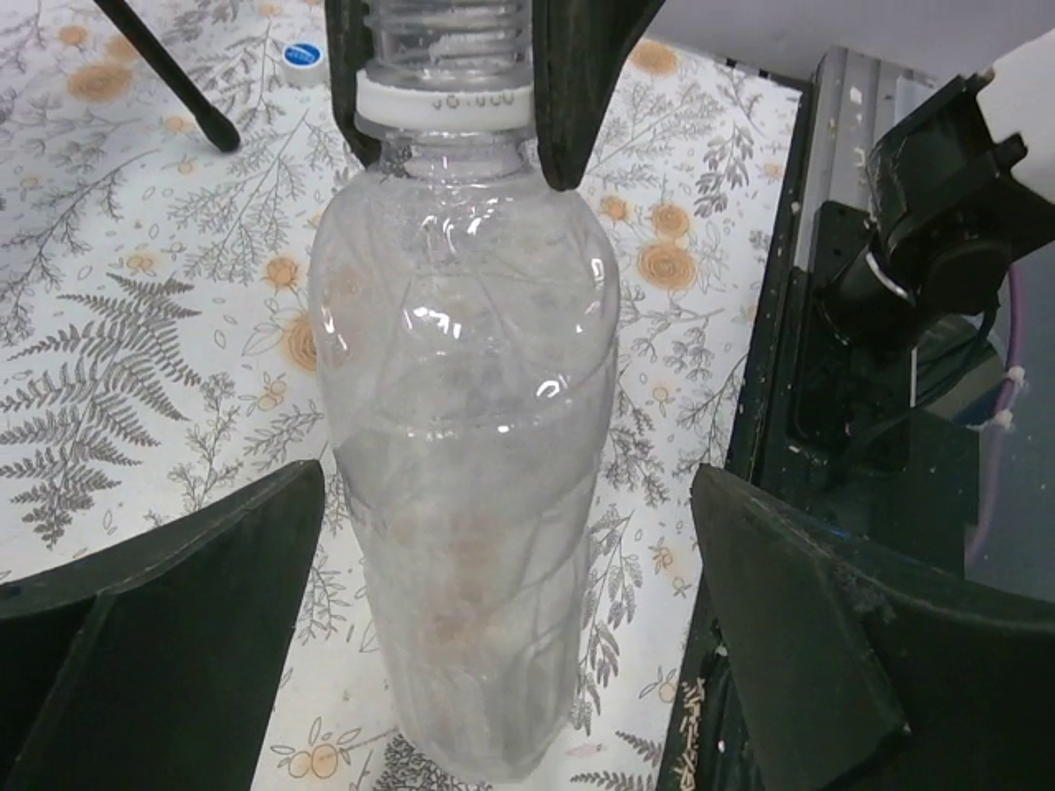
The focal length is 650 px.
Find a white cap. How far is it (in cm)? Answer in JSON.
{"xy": [305, 70], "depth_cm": 44.9}
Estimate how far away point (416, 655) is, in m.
0.149
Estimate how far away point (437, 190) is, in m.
0.102
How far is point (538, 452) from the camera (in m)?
0.116
